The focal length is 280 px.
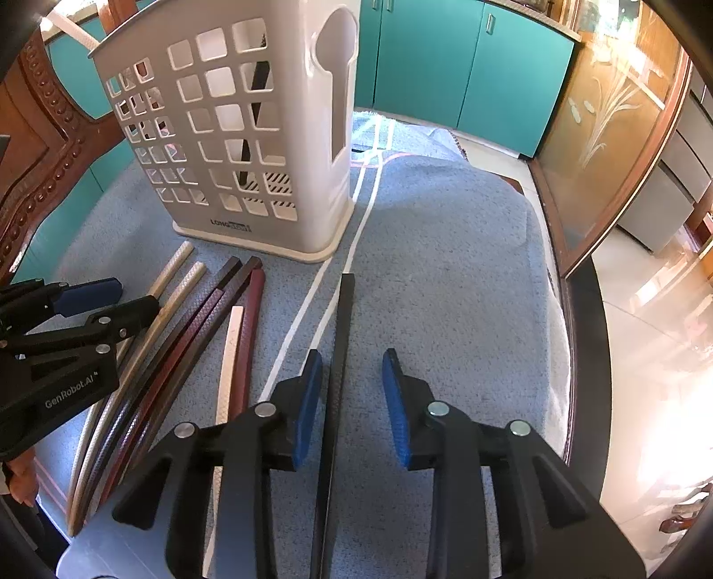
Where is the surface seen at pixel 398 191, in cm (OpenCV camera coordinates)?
(3.3, -6.8, 18.2)

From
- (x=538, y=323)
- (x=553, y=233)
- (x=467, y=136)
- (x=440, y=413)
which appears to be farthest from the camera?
(x=467, y=136)

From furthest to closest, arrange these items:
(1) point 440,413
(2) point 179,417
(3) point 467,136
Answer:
(3) point 467,136 → (2) point 179,417 → (1) point 440,413

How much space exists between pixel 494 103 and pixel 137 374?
1.47 m

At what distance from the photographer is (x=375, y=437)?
0.357ft

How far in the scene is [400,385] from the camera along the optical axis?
3.66 inches

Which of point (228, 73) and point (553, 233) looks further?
point (553, 233)

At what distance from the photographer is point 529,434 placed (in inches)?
2.34

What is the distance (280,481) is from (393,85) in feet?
4.74

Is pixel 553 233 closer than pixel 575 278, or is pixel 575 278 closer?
pixel 575 278

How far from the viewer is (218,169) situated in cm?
11.8

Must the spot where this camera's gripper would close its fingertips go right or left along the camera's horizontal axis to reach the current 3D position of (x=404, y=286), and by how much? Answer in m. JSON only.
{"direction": "right", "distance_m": 0.027}

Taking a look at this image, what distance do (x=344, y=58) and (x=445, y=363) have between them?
5.94 inches

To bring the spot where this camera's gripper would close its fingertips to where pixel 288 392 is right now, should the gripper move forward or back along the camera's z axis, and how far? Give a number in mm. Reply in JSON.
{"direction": "back", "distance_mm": 42}

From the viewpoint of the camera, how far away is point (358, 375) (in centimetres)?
12.4

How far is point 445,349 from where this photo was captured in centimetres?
12.9

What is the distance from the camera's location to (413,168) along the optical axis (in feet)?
0.61

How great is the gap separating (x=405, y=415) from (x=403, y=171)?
171 millimetres

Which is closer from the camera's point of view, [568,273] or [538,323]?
[538,323]

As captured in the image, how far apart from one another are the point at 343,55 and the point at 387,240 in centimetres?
10.8

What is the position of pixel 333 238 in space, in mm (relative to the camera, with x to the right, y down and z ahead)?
(-11, -31, 165)

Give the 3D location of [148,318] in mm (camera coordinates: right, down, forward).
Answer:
(-119, 17, 128)

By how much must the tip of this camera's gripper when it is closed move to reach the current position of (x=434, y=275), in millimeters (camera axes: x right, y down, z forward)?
(45, -45, 20)

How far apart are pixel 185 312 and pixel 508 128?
147.0 cm

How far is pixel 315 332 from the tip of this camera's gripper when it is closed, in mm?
26

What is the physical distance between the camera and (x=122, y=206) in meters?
0.17

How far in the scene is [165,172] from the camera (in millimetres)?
128
